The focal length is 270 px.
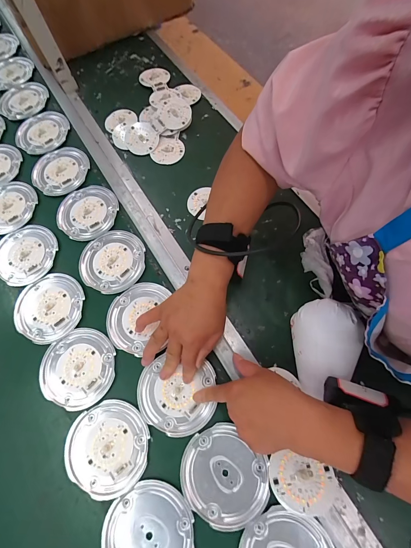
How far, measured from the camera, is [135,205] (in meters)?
0.462

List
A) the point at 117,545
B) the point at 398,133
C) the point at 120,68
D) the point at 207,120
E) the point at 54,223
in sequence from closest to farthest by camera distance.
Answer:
1. the point at 398,133
2. the point at 117,545
3. the point at 54,223
4. the point at 207,120
5. the point at 120,68

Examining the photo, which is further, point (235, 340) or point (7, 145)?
point (7, 145)

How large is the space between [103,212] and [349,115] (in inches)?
15.46

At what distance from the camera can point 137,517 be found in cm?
32.0

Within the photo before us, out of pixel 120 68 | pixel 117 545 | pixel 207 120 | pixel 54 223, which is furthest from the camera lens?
pixel 120 68

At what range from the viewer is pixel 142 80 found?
56.9 centimetres

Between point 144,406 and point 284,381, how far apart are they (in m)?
0.193

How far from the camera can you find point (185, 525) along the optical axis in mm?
314

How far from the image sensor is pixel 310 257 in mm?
387

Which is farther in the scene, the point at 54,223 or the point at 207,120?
the point at 207,120

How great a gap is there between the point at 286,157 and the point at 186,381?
0.965 feet

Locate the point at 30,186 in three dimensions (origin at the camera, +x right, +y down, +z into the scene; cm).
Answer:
(-31.8, -15.8, 49.2)

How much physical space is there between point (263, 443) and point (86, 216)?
0.422 meters

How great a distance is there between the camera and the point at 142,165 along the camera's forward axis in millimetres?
495

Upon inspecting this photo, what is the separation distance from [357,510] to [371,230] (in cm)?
31.7

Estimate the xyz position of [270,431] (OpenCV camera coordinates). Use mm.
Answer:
(64, 154, 264)

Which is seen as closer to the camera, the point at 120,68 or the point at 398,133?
the point at 398,133

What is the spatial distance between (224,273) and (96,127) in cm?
42.7

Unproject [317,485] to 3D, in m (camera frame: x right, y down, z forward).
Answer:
(0.112, 0.211, 0.270)

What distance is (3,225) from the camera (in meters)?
0.467

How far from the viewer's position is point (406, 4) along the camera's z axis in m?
0.146

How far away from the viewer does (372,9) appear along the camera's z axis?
15.3 cm
